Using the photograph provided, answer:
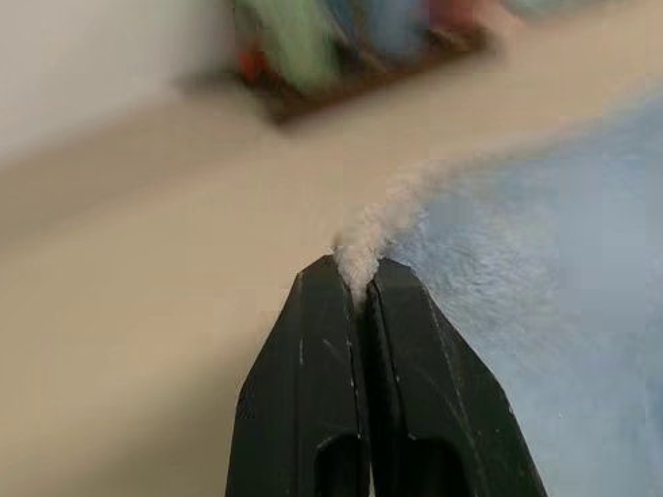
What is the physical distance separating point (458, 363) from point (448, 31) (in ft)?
1.545

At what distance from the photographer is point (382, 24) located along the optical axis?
42.7 centimetres

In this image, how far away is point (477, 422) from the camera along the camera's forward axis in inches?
2.53

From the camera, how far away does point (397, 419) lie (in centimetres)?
6.4

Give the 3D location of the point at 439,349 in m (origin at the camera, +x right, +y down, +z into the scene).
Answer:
(0.014, 0.013, 0.071)

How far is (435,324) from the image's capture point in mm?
75

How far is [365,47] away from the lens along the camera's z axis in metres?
0.458

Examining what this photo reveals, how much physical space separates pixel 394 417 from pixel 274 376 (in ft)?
0.050

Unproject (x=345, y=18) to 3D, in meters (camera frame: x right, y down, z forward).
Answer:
(0.011, -0.197, 0.446)

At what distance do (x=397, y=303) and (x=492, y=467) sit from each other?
0.025m

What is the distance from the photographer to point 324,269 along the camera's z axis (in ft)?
0.277

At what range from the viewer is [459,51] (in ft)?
1.631

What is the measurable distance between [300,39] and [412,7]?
94 mm

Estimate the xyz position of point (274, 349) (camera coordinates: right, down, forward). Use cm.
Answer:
(-0.8, 1.3, 7.1)

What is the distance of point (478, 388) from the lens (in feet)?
0.222

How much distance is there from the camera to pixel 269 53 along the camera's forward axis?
455 mm
